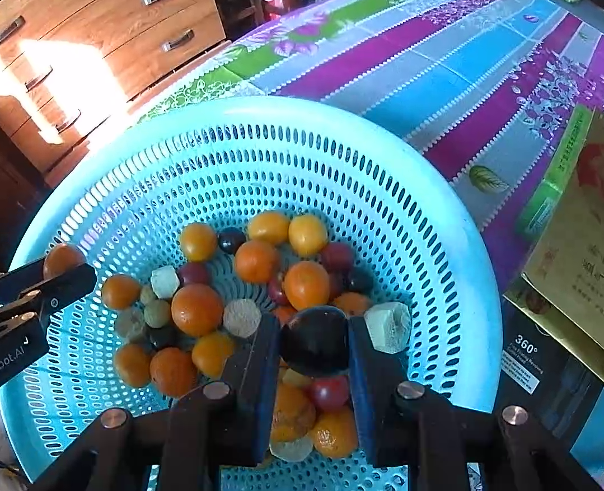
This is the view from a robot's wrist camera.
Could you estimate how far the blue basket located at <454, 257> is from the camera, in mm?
193mm

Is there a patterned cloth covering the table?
Yes, the table is covered with a striped, flowered cloth.

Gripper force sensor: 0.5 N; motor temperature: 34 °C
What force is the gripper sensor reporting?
The gripper force sensor is reporting 0.5 N.

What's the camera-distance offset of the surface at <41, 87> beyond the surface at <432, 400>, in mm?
610mm

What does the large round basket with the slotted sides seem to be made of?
Plastic

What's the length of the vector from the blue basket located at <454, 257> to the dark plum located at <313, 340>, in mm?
123mm

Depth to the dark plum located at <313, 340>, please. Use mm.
111mm

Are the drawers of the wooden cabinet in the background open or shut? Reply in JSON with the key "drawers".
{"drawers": "shut"}

